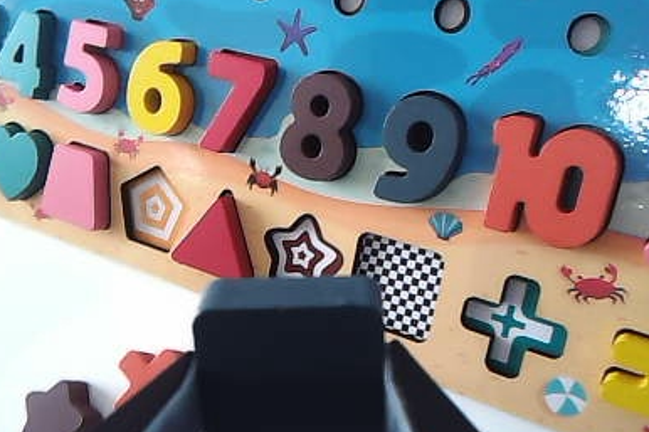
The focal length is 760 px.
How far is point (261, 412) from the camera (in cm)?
11.6
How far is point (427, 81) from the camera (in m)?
0.262
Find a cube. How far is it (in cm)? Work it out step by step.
Position in the image: (290, 370)
Edges: (196, 374), (384, 370)
Apparent span = sqrt((384 - 196)^2 + (374 - 370)^2) = 188 px
Physical span: about 2.8 cm
Distance from the camera = focal length * physical span / apparent span = 760 * 2.8 / 188 = 11.3 cm
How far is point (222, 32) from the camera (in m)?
0.299
